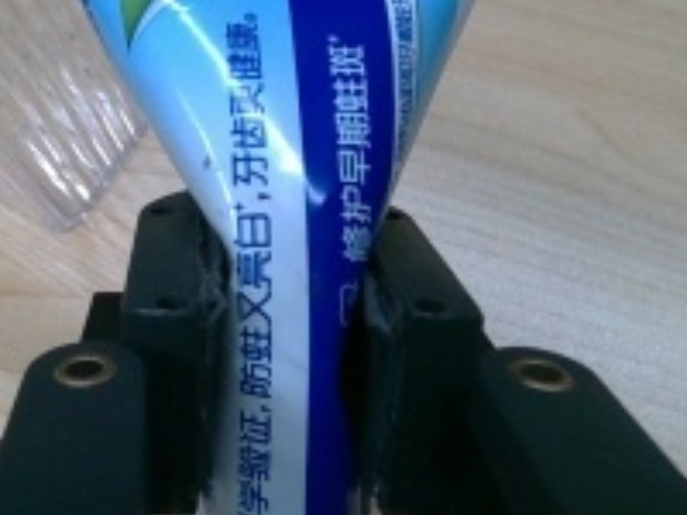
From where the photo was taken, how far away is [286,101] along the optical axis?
7.9 centimetres

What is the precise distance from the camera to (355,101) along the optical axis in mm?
80

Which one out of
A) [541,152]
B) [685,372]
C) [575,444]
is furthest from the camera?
[541,152]

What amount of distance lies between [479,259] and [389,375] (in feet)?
0.367

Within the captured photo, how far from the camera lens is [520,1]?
0.214 meters

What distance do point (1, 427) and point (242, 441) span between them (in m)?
0.117

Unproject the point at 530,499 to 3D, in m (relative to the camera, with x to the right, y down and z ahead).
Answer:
(0.014, 0.019, 0.063)

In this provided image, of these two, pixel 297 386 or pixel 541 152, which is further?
pixel 541 152

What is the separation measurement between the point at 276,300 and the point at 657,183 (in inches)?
5.47

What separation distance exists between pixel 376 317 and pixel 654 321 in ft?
0.387

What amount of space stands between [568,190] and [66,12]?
0.124 meters

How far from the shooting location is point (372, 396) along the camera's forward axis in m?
0.082

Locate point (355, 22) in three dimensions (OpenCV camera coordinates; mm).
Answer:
(1, -25, 80)

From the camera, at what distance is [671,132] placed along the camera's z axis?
7.78 inches

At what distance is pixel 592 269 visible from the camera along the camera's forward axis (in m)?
0.185

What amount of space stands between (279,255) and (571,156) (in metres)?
0.133

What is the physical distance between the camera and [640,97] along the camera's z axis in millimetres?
201

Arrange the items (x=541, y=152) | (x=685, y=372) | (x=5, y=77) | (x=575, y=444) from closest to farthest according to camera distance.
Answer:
1. (x=575, y=444)
2. (x=5, y=77)
3. (x=685, y=372)
4. (x=541, y=152)

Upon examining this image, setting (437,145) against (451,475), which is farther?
(437,145)

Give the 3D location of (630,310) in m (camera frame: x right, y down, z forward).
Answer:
(0.062, 0.012, 0.181)

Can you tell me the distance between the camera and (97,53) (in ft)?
0.526

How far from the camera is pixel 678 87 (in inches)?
7.96

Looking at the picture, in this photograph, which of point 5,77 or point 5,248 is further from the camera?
point 5,248
